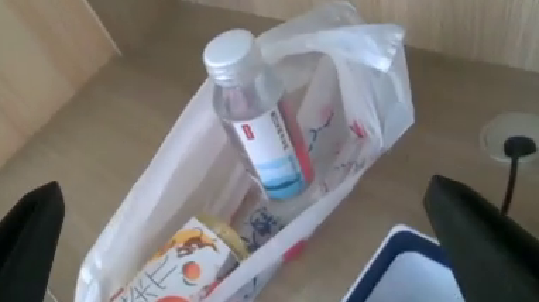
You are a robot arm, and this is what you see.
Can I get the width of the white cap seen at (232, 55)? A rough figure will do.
~40 millimeters.

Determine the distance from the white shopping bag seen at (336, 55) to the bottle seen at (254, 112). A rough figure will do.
~159 millimeters.

